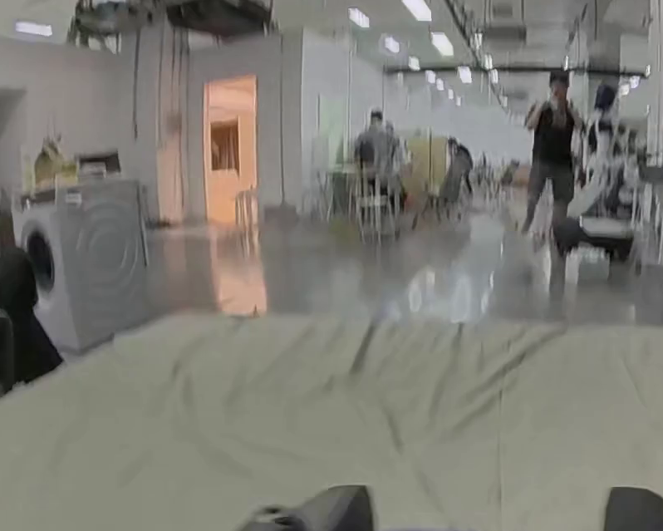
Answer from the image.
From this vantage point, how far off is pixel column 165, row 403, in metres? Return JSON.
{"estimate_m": 0.75}
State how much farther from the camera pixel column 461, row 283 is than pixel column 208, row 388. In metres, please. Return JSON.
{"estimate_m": 2.62}
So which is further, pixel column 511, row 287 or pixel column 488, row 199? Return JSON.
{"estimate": "pixel column 488, row 199"}
